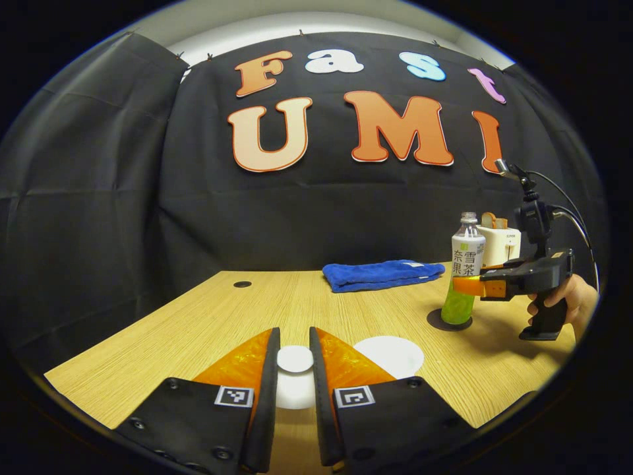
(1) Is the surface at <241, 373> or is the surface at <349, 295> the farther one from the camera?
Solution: surface at <349, 295>
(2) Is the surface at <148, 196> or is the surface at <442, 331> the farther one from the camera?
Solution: surface at <148, 196>
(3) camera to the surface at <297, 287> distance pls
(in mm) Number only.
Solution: 600
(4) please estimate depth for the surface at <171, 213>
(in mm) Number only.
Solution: 679
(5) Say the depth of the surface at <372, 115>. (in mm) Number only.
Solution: 596
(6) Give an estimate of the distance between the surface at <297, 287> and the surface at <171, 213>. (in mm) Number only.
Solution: 586
